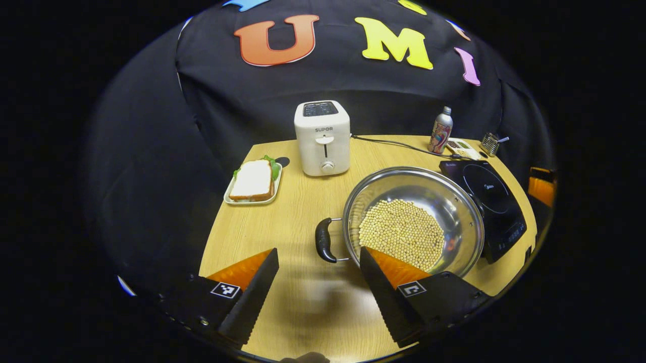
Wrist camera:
Roughly how far is the point at <249, 190> from the point at <302, 177> in the actual scene?

0.133 meters

I want to know how far the point at <321, 299> is from the point at <317, 92>.

0.633 meters

Compute the depth of the point at <396, 91> in camera coordinates.

0.491 meters

